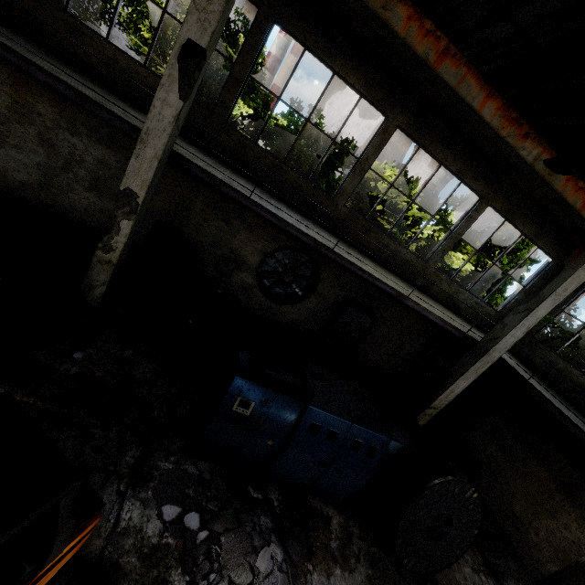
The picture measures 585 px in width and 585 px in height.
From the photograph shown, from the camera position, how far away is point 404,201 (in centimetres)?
1548

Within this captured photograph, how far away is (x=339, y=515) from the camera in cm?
611

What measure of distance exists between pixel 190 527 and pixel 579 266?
33.3ft

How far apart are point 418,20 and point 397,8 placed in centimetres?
41

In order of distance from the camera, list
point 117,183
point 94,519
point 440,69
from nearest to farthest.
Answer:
point 94,519 < point 440,69 < point 117,183

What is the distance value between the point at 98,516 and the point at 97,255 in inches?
196

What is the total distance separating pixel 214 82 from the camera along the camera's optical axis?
1362 cm

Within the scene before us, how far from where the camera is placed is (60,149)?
7918mm

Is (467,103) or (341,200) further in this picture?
(341,200)

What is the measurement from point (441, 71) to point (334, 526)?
887 centimetres

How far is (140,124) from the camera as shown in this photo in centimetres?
604

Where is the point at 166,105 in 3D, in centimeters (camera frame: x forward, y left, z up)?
(518, 223, 331)

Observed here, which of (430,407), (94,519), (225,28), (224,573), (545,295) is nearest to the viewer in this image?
(94,519)

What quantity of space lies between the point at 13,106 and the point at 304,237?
8135mm

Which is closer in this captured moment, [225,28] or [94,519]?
[94,519]

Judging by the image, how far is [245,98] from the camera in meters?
14.9

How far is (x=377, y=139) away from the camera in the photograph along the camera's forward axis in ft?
27.6

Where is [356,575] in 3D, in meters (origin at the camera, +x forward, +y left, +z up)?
(5.32, -1.17, -5.15)

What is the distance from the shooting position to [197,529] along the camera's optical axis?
4.41m

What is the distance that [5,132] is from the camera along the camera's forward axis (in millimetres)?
7652

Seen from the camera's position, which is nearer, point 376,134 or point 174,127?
point 174,127

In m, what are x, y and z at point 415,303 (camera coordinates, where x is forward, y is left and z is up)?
(8.02, -3.37, -0.29)

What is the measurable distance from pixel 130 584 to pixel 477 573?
7857 mm
